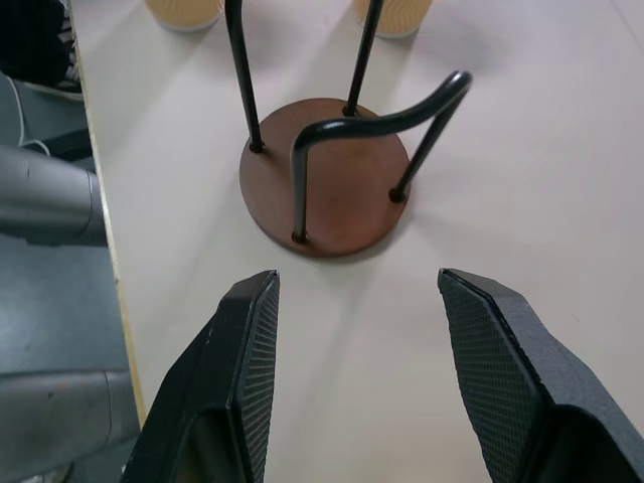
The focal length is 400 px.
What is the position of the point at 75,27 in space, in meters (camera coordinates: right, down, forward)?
(-0.169, -0.148, 0.276)

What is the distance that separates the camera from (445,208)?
25.4cm

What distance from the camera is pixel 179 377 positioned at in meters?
0.065

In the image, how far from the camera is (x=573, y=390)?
0.197ft

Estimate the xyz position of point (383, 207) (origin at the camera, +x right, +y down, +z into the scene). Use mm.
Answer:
(41, -19, 246)

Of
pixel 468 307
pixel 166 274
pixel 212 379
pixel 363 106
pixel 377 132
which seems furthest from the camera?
pixel 363 106

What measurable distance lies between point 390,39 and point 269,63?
9.1 cm

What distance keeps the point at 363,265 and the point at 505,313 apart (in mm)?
168

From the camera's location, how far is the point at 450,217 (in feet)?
0.827

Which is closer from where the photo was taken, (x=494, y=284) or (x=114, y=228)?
(x=494, y=284)

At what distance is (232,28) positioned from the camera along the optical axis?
0.158m

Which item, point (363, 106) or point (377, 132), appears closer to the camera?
point (377, 132)

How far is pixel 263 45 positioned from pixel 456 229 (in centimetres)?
18.3

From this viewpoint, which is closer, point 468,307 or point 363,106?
point 468,307

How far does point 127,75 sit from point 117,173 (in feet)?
0.238

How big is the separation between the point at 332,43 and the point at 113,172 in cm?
17.3

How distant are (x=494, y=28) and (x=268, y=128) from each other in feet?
0.633

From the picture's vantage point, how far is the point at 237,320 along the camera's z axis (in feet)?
0.242

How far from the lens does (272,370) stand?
0.275 feet

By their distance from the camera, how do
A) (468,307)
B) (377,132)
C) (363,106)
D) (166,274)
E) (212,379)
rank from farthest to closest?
(363,106), (166,274), (377,132), (468,307), (212,379)

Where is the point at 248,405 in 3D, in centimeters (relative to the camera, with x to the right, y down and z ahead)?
(-1.1, 2.7, 6.4)

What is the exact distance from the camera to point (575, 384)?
0.061 m

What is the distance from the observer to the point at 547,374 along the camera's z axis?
6.2cm
